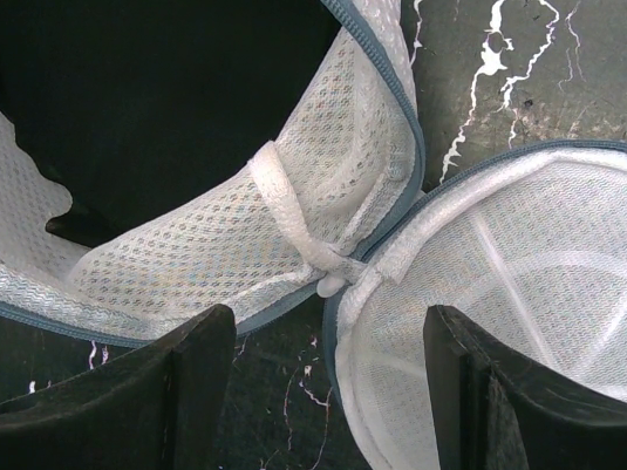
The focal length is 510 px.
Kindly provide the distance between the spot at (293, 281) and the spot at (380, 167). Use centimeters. The distance of the spot at (293, 281) from the spot at (380, 167) is about 4.8 cm.
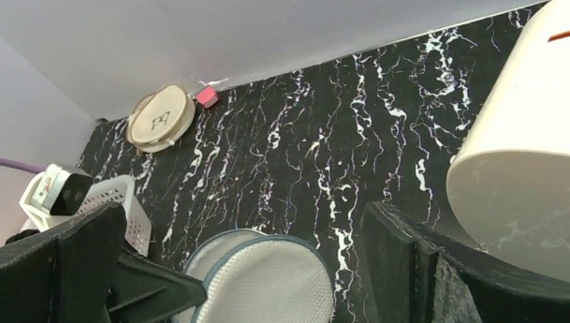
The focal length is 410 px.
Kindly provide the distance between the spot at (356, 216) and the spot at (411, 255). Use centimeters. The distance of the spot at (356, 216) from the spot at (411, 255) is about 46.9 cm.
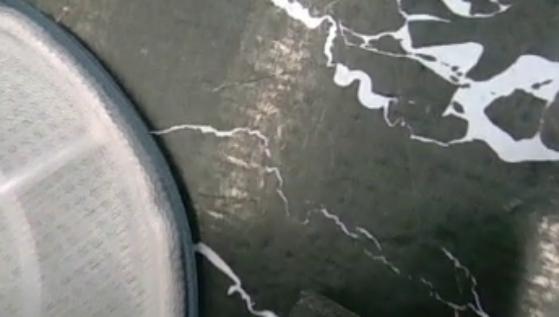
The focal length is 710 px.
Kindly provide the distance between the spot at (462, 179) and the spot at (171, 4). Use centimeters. The distance of the spot at (462, 179) from the spot at (171, 4) is about 7.6 cm.
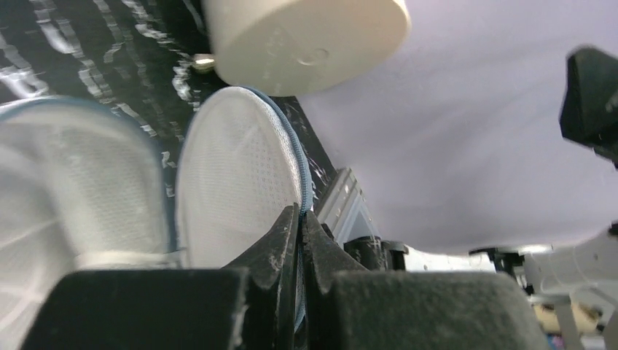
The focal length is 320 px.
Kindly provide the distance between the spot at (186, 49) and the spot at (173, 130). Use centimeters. The distance of the spot at (186, 49) from the spot at (173, 130) is about 12.0 cm.
